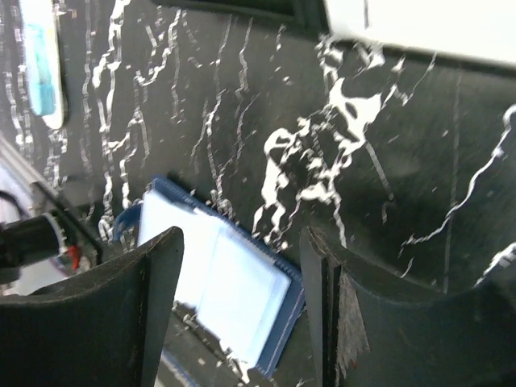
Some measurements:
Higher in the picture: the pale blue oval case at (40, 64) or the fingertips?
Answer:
the pale blue oval case at (40, 64)
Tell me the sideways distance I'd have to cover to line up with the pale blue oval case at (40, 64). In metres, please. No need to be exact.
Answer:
left by 0.23
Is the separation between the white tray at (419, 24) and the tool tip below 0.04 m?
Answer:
no
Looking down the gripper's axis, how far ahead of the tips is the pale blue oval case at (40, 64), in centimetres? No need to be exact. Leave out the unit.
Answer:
26
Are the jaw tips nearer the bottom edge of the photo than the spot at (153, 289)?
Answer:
no
